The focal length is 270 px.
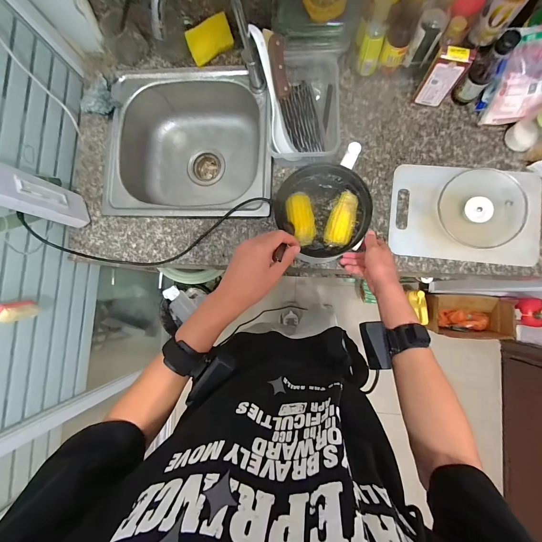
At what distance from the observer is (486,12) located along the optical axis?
53.4cm

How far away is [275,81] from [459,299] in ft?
3.705

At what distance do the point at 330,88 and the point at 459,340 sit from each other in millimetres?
1420

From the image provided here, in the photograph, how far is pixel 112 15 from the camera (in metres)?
0.632

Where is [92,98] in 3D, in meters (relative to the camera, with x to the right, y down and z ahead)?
(-0.430, -0.417, 0.663)

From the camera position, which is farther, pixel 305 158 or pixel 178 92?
pixel 178 92

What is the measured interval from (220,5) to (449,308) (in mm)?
1310

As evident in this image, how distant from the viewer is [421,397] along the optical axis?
1.180 feet

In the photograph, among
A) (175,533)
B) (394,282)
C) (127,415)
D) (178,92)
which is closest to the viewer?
(175,533)

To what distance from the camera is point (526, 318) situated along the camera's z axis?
1030 mm

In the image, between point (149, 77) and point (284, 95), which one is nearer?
point (284, 95)

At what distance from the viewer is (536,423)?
49.09 inches

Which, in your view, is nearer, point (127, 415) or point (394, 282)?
point (127, 415)

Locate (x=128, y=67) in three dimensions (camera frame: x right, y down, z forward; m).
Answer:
(-0.360, -0.516, 0.695)

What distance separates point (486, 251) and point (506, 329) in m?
0.801

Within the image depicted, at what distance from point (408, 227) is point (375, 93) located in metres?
0.318

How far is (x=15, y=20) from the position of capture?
0.559 meters

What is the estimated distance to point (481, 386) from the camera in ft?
4.425

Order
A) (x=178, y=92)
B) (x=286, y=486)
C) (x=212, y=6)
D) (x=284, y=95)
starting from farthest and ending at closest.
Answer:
(x=178, y=92) → (x=212, y=6) → (x=284, y=95) → (x=286, y=486)

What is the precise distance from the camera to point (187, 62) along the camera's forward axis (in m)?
0.682

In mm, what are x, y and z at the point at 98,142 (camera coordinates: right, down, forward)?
(-427, -317, 680)

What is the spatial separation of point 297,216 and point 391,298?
0.716ft

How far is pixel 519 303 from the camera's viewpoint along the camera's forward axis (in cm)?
105.5
